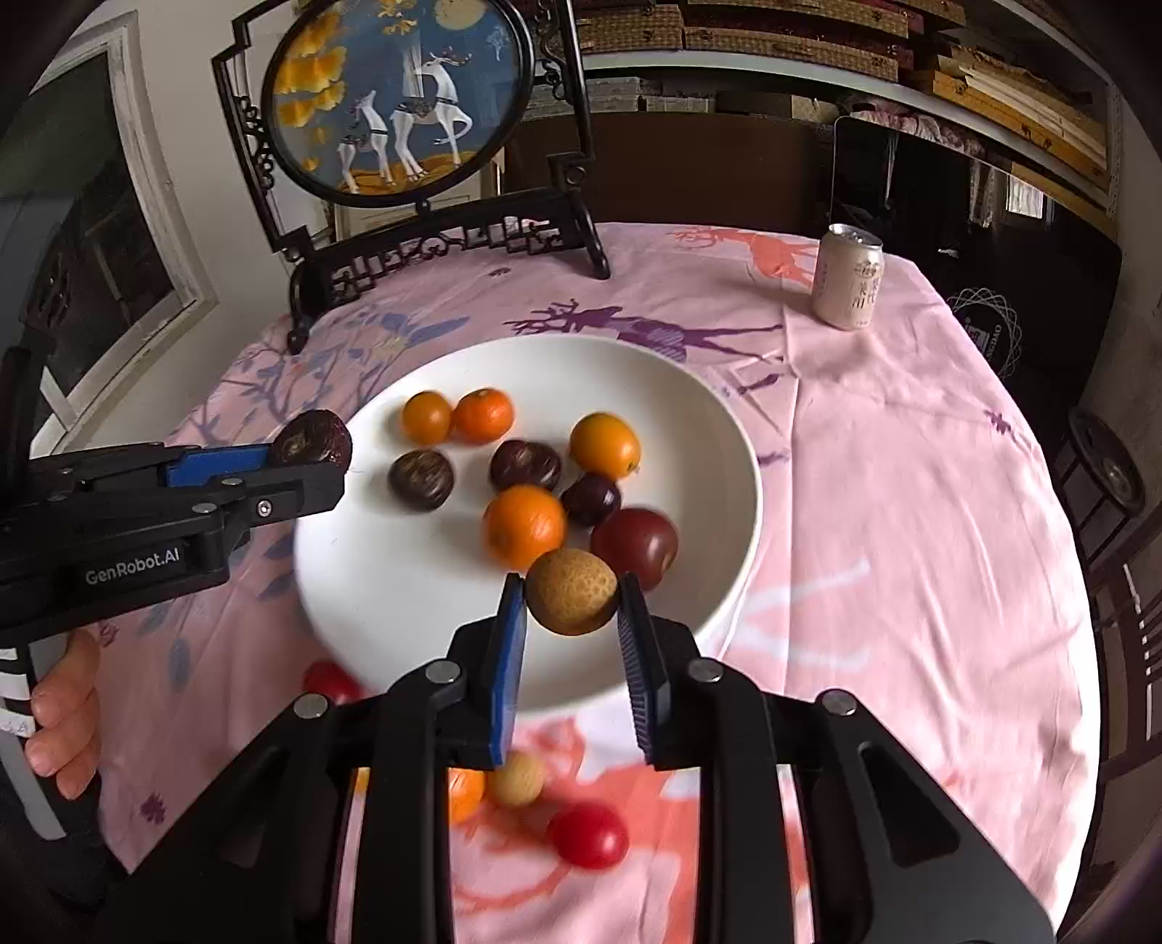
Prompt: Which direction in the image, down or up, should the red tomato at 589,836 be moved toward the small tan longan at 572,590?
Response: up

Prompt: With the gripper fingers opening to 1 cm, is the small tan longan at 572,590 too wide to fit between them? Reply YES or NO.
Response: YES

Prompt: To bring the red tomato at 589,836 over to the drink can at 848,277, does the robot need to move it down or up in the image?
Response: up

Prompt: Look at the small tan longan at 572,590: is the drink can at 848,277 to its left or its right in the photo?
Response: right

